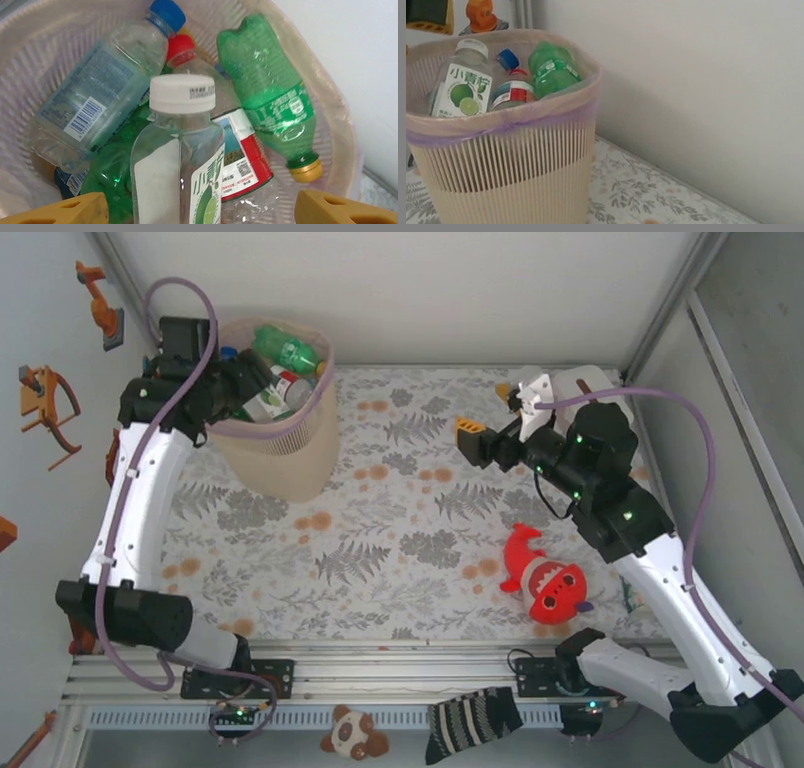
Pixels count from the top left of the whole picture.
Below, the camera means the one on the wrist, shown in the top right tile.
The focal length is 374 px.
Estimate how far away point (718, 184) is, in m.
0.749
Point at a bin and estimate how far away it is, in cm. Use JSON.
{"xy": [509, 199], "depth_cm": 44.3}
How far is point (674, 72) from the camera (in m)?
0.722
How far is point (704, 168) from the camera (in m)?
0.757
